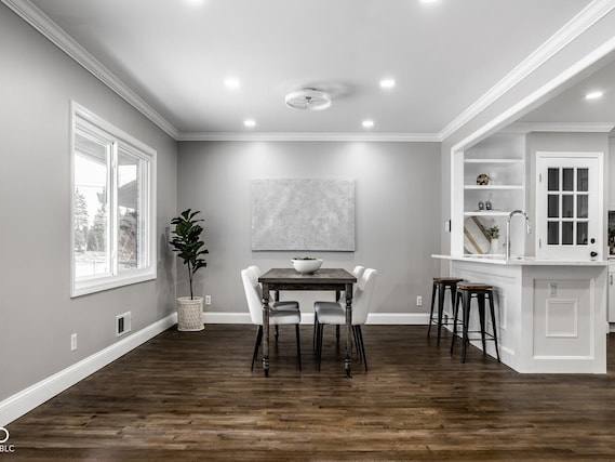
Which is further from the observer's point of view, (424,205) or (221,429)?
(424,205)

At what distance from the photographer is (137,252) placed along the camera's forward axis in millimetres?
4838

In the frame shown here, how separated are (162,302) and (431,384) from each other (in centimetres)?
339

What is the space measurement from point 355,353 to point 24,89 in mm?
3508

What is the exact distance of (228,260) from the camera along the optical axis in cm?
579

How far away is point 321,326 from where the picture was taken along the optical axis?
3997 millimetres

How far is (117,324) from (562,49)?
4.33 m

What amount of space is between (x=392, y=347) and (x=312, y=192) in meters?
2.34

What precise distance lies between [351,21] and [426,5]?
487mm

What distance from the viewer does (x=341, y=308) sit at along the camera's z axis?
3.93 meters

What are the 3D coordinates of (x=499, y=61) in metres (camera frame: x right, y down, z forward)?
(1.56, -1.38, 3.46)

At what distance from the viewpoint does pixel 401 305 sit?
5809mm

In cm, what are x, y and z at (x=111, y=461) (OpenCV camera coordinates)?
(-99, 116, 212)

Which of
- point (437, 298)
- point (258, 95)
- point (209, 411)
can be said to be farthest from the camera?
point (437, 298)

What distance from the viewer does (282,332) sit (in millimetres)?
5197

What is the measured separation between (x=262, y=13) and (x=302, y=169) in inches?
124

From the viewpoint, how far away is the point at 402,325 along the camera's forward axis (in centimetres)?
574

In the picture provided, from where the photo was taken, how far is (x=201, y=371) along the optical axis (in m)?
3.63

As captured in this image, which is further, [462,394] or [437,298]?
[437,298]

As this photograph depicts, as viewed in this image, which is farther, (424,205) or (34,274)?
(424,205)

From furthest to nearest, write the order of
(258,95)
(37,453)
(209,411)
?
(258,95)
(209,411)
(37,453)

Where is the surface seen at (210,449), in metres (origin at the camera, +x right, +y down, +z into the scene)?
(-0.52, 1.17, 2.26)

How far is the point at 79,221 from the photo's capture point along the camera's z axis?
140 inches
